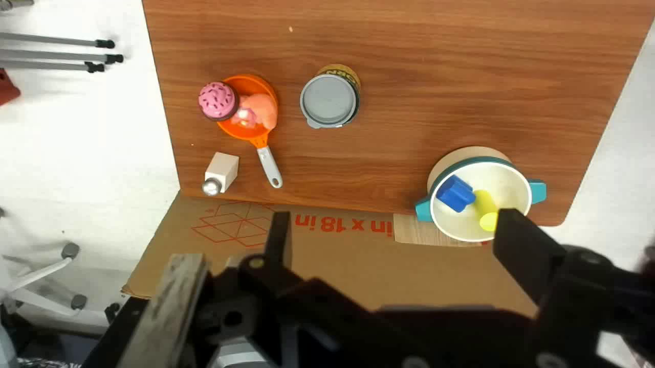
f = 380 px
How wide is the pink ball @ (216, 100), so I know how far to open the claw, in centimetres?

4.7 cm

How wide do my fingers need to spread to hold the grey lid @ (328, 99), in centimetres?

6.6 cm

How far does the orange pan @ (250, 84) lie from the point of view of this shot, in centimetres?

48.3 cm

Estimate how far the red plush @ (265, 107) lies from the pink ball @ (216, 100) in the physical scene. [centimetres]

6.0 cm

Which one's nearer, the white bottle @ (225, 167) or the grey lid @ (328, 99)?

The grey lid

